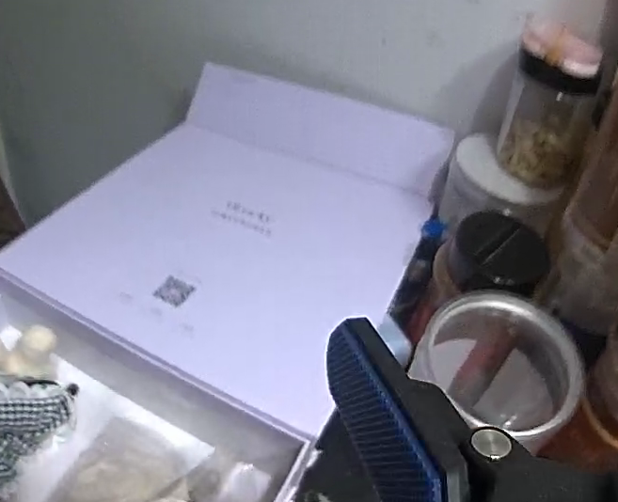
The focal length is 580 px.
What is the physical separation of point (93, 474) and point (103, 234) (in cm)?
15.4

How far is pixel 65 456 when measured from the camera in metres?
0.294

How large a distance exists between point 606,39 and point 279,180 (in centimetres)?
25.6

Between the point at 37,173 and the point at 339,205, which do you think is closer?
the point at 339,205

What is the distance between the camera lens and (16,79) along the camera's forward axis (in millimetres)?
692

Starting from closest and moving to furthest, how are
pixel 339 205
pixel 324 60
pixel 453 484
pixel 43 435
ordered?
pixel 453 484
pixel 43 435
pixel 339 205
pixel 324 60

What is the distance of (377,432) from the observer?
10.2 centimetres

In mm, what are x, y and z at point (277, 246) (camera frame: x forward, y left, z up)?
(367, 20, 3)

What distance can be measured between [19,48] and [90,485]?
0.608 m

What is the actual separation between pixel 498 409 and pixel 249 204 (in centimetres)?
21.3

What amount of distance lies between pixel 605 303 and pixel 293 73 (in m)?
0.318

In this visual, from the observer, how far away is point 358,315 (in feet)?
1.080

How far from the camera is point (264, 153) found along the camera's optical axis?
45.0cm

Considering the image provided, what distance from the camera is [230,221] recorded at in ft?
1.241

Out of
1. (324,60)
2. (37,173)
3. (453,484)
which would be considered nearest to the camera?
(453,484)

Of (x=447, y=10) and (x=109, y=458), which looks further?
(x=447, y=10)

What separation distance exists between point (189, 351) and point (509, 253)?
181mm

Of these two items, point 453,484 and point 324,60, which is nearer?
point 453,484

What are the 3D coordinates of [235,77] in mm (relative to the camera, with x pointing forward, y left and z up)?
(464, 58, 144)

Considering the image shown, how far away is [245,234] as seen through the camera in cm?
37.1

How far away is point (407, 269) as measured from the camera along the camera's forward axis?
376 mm

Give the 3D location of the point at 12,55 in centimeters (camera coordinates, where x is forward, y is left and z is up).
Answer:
(66.8, 39.0, 26.0)

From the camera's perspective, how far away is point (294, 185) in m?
0.421
